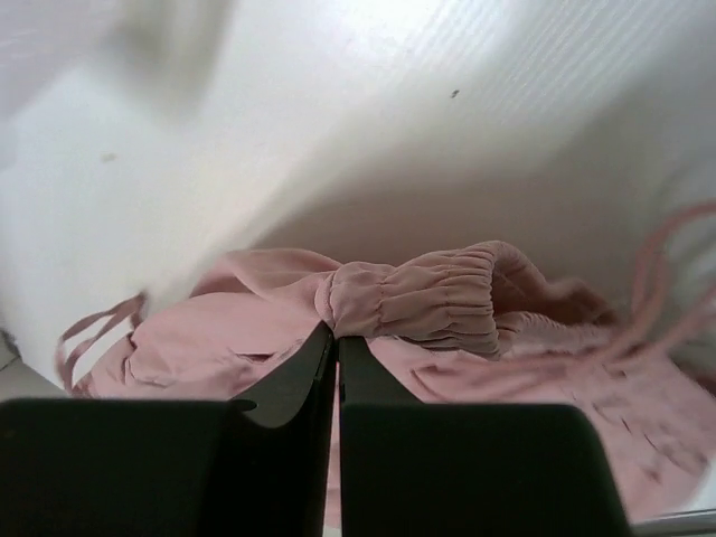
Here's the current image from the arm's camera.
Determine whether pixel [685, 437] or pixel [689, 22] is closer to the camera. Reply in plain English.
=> It's pixel [689, 22].
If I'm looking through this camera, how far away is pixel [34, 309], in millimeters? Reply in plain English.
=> 609 mm or so.
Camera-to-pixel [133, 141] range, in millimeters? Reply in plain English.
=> The camera is 302 mm from pixel [133, 141].
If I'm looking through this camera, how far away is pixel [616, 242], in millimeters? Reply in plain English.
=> 202 mm, roughly.
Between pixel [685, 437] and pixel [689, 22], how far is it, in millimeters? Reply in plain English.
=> About 196 mm.
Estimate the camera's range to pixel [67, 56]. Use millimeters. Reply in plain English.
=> Around 279 mm.
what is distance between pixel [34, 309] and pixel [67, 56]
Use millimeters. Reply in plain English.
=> approx 465 mm
